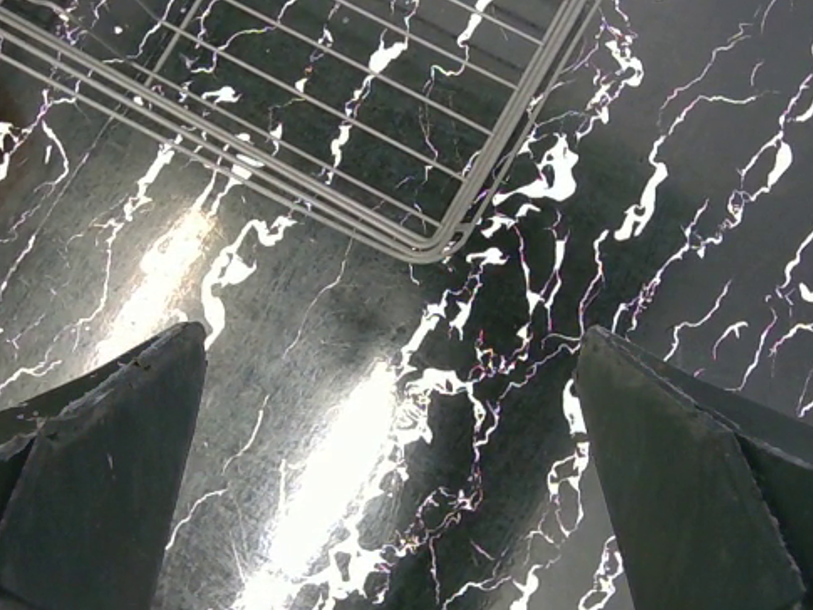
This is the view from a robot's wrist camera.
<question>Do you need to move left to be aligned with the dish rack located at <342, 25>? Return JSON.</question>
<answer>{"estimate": true}</answer>
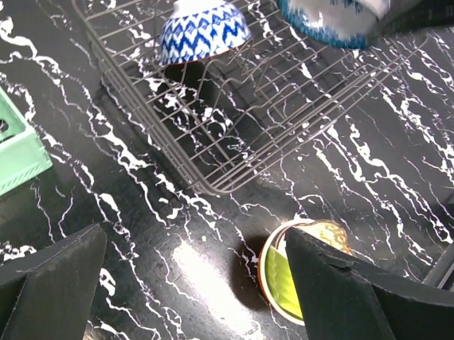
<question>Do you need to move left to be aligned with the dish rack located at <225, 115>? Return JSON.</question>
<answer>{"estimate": false}</answer>
